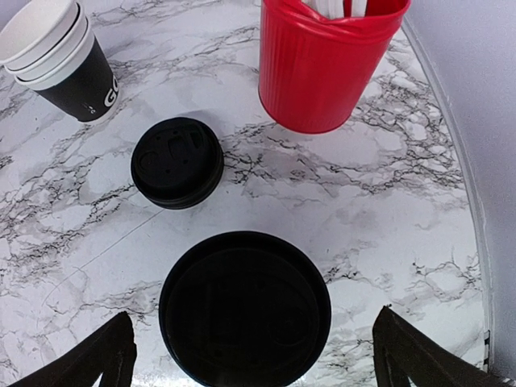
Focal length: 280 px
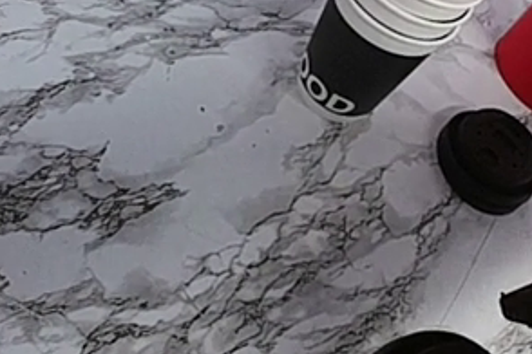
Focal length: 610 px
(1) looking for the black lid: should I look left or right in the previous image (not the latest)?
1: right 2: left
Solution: 2
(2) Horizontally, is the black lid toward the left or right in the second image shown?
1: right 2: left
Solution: 1
